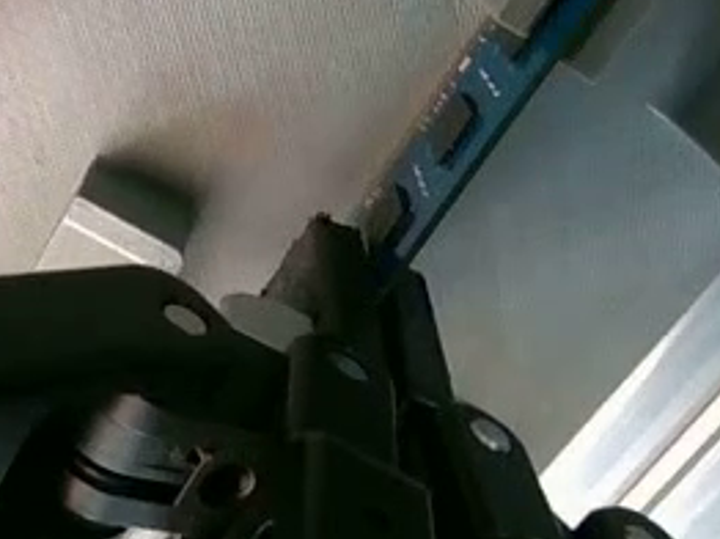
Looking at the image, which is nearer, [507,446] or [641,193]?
[507,446]

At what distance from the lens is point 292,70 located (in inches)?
6.11

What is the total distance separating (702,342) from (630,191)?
3.3 cm

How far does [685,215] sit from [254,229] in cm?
6.5

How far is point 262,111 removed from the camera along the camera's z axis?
15.7 centimetres

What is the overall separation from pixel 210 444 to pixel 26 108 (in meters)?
0.067

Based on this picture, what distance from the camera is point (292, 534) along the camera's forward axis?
0.088m

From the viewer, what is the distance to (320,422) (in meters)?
0.108

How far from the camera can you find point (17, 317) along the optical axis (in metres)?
0.102

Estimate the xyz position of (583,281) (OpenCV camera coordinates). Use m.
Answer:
(0.034, 0.002, 0.173)

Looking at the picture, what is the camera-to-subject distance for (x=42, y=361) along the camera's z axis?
0.099 meters

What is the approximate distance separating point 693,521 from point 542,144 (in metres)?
0.081

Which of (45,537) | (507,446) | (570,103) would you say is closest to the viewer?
(45,537)

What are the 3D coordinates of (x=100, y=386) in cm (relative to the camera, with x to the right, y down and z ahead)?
(-2.5, 1.1, 10.4)

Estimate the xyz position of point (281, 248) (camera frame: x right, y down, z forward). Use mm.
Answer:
(-12, -3, 166)

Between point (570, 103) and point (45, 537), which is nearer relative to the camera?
point (45, 537)

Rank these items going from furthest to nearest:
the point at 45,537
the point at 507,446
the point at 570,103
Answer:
the point at 570,103
the point at 507,446
the point at 45,537

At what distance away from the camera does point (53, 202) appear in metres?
0.160

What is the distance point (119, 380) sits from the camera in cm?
10.6

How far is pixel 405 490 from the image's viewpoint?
0.101 metres

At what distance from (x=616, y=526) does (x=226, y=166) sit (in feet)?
0.246
